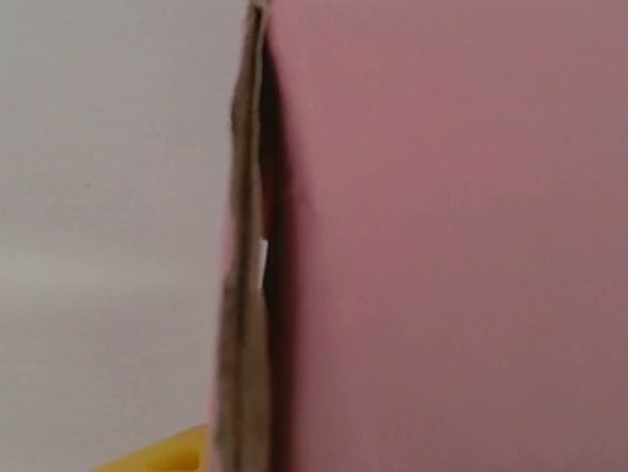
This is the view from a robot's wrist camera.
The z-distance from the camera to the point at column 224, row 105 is 24.7 cm.
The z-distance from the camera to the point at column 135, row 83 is 23.9 cm.
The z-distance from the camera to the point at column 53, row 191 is 22.4 cm.
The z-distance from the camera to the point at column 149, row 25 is 24.4 cm.
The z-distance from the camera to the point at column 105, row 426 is 21.7 cm.
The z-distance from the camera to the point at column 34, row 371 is 21.3 cm.
